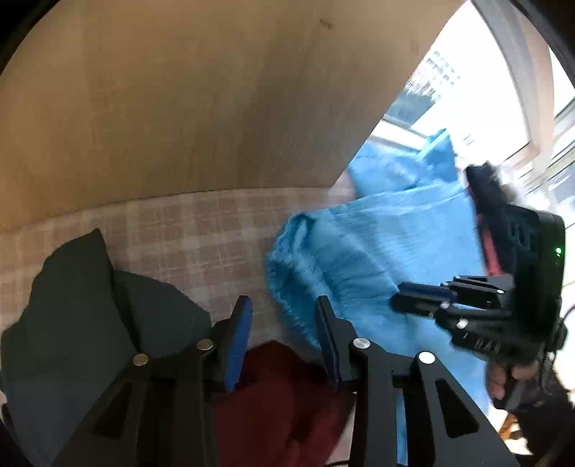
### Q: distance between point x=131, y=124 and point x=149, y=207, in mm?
82 mm.

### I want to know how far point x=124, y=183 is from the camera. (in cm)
14.2 cm.

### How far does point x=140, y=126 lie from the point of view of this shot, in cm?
10.4 cm.

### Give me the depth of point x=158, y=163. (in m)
0.142 m.

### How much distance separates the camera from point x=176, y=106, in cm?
10.2 cm.

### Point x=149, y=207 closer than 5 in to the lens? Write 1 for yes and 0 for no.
0

